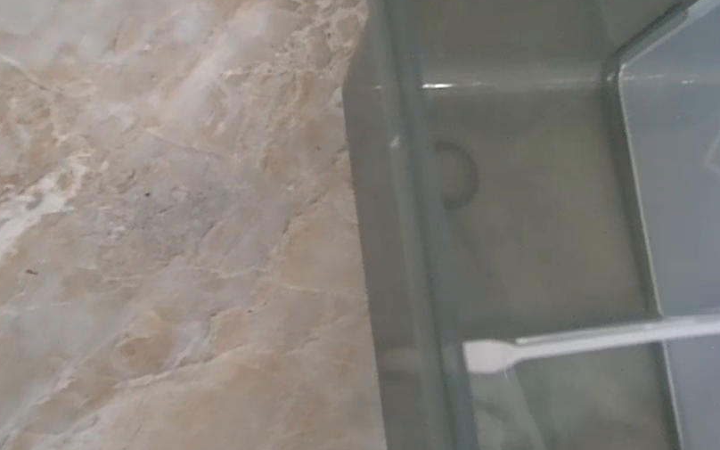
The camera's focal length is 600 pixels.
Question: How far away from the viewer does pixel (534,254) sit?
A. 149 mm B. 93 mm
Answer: A

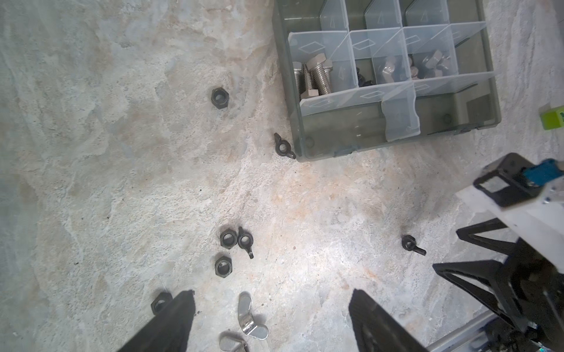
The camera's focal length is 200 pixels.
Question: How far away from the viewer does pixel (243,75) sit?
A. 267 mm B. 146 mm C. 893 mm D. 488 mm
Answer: A

